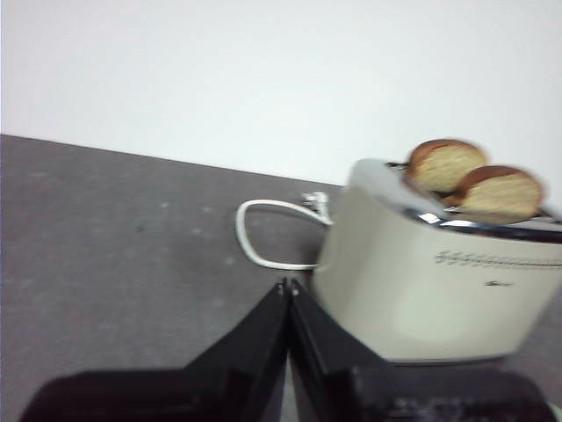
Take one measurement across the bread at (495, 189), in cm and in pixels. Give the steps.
Real span ~ 4.5 cm
Edges: (493, 212), (499, 165)
Span in the image = sqrt((499 - 493)**2 + (212 - 165)**2) = 47 px
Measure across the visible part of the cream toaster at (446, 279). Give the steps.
Real span ~ 24.3 cm
Edges: (325, 239), (541, 310)
Span in the image = sqrt((541 - 325)**2 + (310 - 239)**2) = 227 px
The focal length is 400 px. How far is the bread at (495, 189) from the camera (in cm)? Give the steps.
Distance = focal length * real span / span in the image = 400 * 4.5 / 47 = 38.3 cm
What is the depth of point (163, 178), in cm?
70.6
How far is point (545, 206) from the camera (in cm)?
45.7
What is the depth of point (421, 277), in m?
0.36
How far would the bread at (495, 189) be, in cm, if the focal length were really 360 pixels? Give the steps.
Distance = focal length * real span / span in the image = 360 * 4.5 / 47 = 34.5 cm
